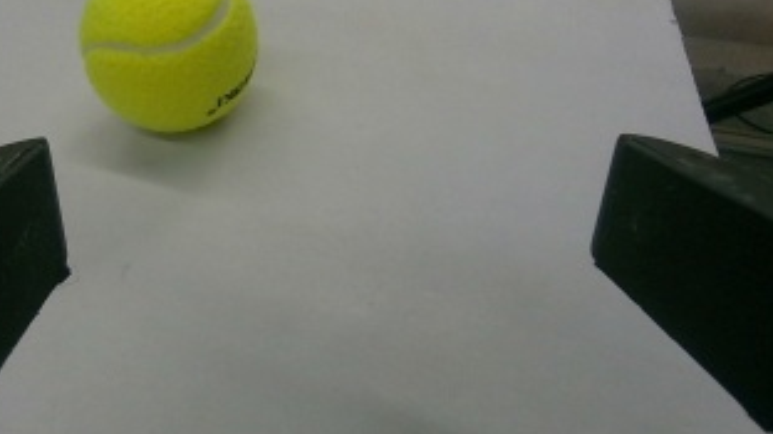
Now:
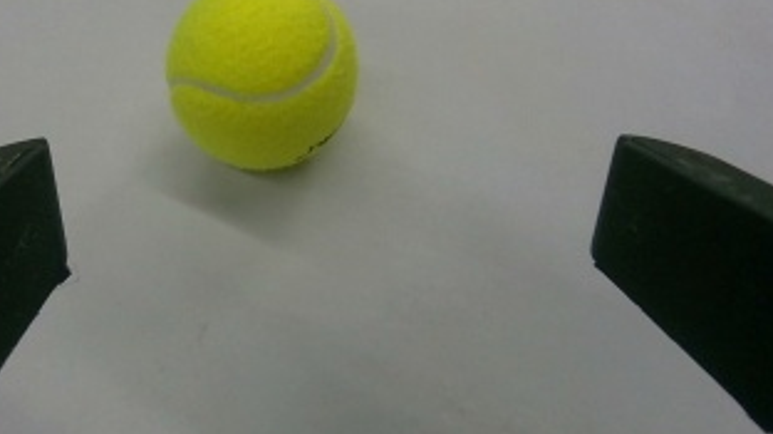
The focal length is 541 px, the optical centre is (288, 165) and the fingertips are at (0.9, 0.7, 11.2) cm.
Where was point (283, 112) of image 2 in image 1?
[184, 61]
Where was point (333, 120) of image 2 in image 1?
[235, 71]
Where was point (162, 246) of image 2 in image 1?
[86, 206]
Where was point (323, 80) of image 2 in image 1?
[219, 31]
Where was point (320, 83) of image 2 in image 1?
[216, 33]
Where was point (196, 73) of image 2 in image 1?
[103, 34]
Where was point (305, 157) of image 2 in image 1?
[217, 113]
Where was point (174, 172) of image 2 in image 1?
[101, 145]
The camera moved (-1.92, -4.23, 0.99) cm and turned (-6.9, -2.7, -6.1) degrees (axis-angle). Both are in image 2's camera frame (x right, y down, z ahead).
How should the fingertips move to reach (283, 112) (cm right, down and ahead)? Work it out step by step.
Match in image 1: (184, 61)
Lens distortion: small
With the camera's turn undone = (184, 61) rotated by (6.9, 2.7, 6.1) degrees = (223, -17)
Disparity in y = -17 - 112 = -129 px
Pixels from centre = -17 - 165 = -182 px
Depth = (focal length · move down - pixels from centre · move ahead) / disparity = (541 · (-4.23) - (-182) · 0.99) / (-129) = (-2288.43 - (-180.18)) / (-129) = -2108.25 / (-129) = 16.3 cm
Right of the camera = (x - centre x) · depth / focal length = (283 - 288) · 16.3 / 541 = -0.2 cm
Down from the camera = (y - centre y) · depth / focal length = (112 - 165) · 16.3 / 541 = -1.6 cm
Offset = (right, down, depth) - fingertips = (-0.2, -1.6, 16.3) - (0.9, 0.7, 11.2) = (-1.1, -2.3, 5.1) cm
If I closed now, would that point be between the fingertips? no
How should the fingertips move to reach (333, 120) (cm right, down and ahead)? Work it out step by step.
Match in image 1: (235, 71)
Lens distortion: small
With the camera's turn undone = (235, 71) rotated by (6.9, 2.7, 6.1) degrees = (274, -1)
Disparity in y = -1 - 120 = -121 px
Pixels from centre = -1 - 165 = -166 px
Depth = (focal length · move down - pixels from centre · move ahead) / disparity = (541 · (-4.23) - (-166) · 0.99) / (-121) = (-2288.43 - (-164.34)) / (-121) = -2124.09 / (-121) = 17.6 cm
Right of the camera = (x - centre x) · depth / focal length = (333 - 288) · 17.6 / 541 = 1.5 cm
Down from the camera = (y - centre y) · depth / focal length = (120 - 165) · 17.6 / 541 = -1.5 cm
Offset = (right, down, depth) - fingertips = (1.5, -1.5, 17.6) - (0.9, 0.7, 11.2) = (0.6, -2.2, 6.4) cm
If I closed now, would that point be between the fingertips? no
